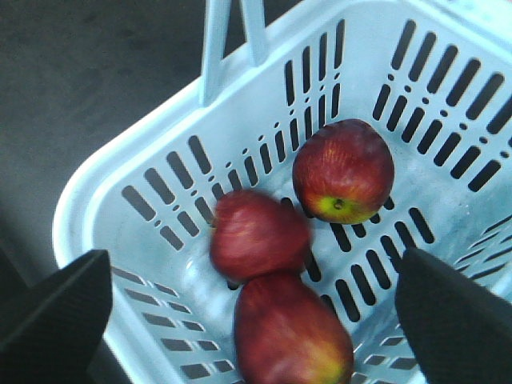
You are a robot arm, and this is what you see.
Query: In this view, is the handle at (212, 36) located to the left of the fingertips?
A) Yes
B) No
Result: A)
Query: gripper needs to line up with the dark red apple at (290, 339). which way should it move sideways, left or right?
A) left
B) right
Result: B)
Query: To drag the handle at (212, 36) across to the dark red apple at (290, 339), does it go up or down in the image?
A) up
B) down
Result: B)
